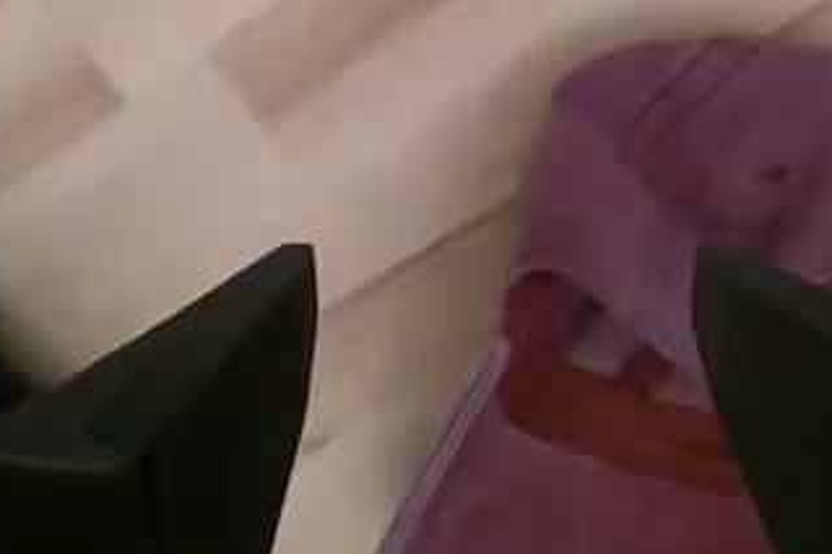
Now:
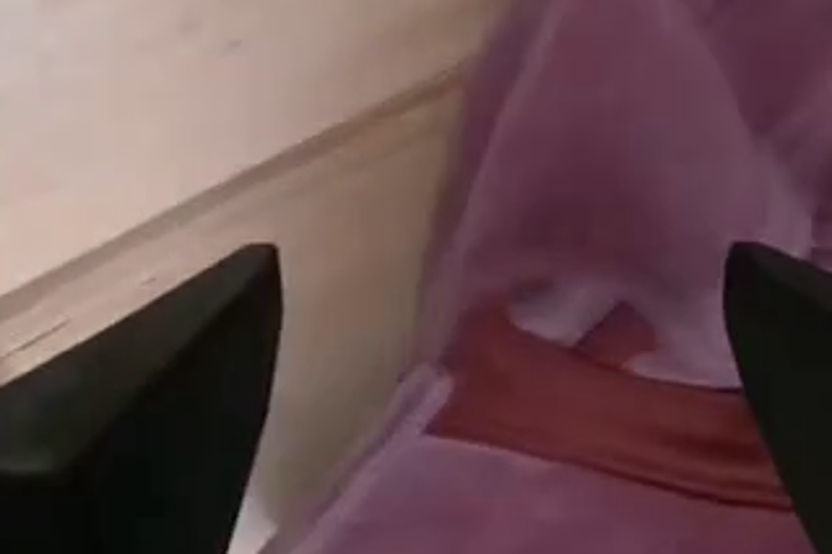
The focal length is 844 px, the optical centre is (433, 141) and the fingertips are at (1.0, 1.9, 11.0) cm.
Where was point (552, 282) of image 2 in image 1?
[584, 322]
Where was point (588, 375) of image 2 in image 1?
[623, 398]
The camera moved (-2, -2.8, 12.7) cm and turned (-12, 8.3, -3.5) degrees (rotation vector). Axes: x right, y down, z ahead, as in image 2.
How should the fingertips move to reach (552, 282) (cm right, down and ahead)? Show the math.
Match in image 1: (584, 322)
Lens distortion: small
Without the rotation = (584, 322) rotated by (12, -8.3, 3.5) degrees = (452, 146)
Parallax in y = 146 − 282 = -136 px
Pixels from centre = 146 − 141 = 5 px
Depth = (focal length × move down − pixels from centre × move ahead) ÷ parallax = (844 × (-2.8) − 5 × 12.7) ÷ (-136) = (-2363.2 − 63.5) ÷ (-136) = -2426.7 ÷ (-136) = 17.8 cm
Right of the camera = (x − centre x) × depth ÷ focal length = (552 − 433) × 17.8 ÷ 844 = 2.5 cm
Down from the camera = (y − centre y) × depth ÷ focal length = (282 − 141) × 17.8 ÷ 844 = 3.0 cm
From the fingertips = (right, down, depth) − fingertips = (2.5, 3.0, 17.8) − (1.0, 1.9, 11.0) = (1.5, 1.1, 6.8) cm
Between the fingers? no
